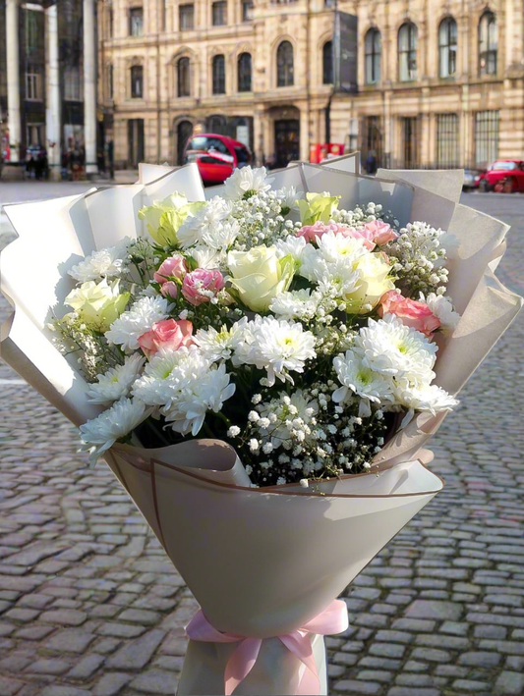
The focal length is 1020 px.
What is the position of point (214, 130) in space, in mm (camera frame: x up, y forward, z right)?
(11915, 55438, -2576)

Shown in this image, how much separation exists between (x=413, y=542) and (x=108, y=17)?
59.6 metres

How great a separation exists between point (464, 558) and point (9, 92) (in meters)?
48.5

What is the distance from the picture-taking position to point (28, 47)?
54375 mm

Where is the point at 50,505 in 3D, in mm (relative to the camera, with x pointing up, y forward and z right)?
(-711, 4590, -955)

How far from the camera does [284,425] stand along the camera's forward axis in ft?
4.97

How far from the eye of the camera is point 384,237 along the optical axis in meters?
1.84

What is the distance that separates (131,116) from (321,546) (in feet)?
191

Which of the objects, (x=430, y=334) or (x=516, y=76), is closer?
(x=430, y=334)

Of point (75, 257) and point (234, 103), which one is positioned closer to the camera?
point (75, 257)

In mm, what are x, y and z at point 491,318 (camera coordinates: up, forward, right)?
(48, 1656, 374)

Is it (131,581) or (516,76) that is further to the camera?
(516,76)

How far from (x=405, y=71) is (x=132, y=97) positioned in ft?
62.3

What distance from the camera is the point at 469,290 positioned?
176cm

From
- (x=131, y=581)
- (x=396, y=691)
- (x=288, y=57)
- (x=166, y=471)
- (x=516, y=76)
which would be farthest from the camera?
(x=288, y=57)

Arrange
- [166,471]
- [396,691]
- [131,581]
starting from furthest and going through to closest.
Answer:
[131,581] → [396,691] → [166,471]

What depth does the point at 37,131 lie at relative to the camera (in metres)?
56.5

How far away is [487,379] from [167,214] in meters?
5.71

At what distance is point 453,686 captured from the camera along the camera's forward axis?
118 inches

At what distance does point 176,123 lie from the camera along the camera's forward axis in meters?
56.9

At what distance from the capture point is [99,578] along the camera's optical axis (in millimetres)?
3773

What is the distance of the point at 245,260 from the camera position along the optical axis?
5.39 ft

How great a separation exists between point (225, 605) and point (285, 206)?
777mm
